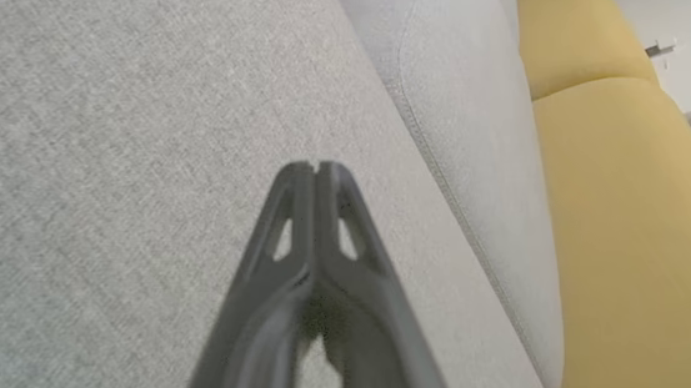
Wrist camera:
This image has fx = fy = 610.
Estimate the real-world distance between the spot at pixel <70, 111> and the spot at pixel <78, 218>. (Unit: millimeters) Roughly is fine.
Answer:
Just about 31 millimetres.
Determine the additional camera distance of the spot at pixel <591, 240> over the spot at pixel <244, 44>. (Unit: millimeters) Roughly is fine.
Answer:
Roughly 893 millimetres farther from the camera.
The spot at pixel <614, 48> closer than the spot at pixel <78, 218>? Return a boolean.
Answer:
False
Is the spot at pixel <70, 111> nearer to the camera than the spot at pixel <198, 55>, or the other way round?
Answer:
The spot at pixel <70, 111> is the nearer one.
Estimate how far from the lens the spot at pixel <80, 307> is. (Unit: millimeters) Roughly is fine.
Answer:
Estimated at 154 millimetres.
